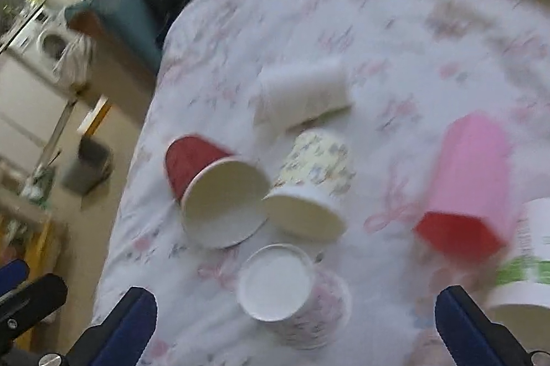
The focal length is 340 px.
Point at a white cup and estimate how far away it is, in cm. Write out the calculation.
Position in the image: (301, 94)
Endpoints: (295, 64), (304, 123)
Span in pixels = √((304 − 295)² + (123 − 64)²) = 60 px
Real span ≈ 6.1 cm
Distance from the camera = focal length × real span ÷ span in pixels = 340 × 6.1 ÷ 60 = 34.6 cm
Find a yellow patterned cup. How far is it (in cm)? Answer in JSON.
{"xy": [312, 185], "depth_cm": 25.0}
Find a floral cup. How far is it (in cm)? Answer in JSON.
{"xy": [298, 296], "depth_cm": 20.5}
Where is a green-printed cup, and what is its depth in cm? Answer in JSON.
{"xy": [539, 268], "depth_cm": 15.0}
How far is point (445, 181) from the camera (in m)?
0.211
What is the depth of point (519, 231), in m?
0.181
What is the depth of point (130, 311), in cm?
9.2
